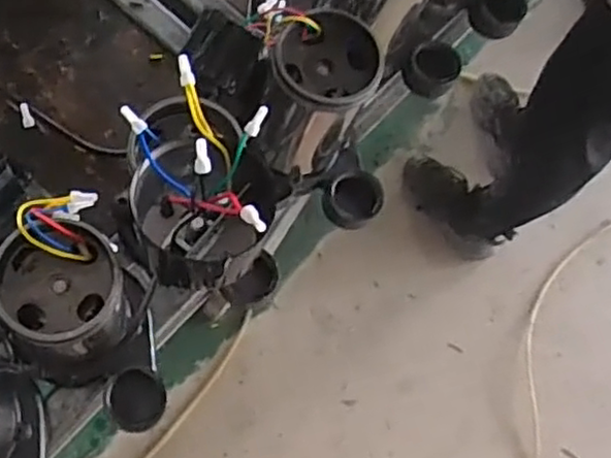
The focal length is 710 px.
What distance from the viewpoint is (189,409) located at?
1.402 metres

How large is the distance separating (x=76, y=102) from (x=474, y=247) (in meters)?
1.123

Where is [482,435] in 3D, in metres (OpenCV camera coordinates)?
(0.355, 0.423, 1.530)

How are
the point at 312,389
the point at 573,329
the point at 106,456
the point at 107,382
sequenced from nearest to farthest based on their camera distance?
1. the point at 107,382
2. the point at 106,456
3. the point at 312,389
4. the point at 573,329

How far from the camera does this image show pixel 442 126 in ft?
6.017

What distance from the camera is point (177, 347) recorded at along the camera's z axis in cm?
141.9

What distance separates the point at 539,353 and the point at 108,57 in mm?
1227

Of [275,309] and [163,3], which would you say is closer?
[163,3]

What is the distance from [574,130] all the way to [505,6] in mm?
475

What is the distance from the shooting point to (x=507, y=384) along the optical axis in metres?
1.583

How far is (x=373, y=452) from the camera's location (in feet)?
4.852

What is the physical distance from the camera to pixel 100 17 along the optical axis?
761 millimetres

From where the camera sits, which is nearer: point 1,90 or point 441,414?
point 1,90

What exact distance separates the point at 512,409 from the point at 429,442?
0.657 feet

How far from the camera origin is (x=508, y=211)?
5.014ft

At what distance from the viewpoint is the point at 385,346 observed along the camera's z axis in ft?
5.084

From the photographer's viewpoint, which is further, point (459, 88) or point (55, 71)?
point (459, 88)

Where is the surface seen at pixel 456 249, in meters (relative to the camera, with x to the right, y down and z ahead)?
(0.333, 0.044, 1.659)

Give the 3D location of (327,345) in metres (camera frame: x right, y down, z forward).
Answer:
(0.043, 0.245, 1.522)

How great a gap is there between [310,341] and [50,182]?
3.013 ft

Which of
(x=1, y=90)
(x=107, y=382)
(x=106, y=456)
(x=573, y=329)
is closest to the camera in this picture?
(x=107, y=382)

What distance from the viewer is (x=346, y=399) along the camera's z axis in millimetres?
1501

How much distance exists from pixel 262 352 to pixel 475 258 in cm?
53.2
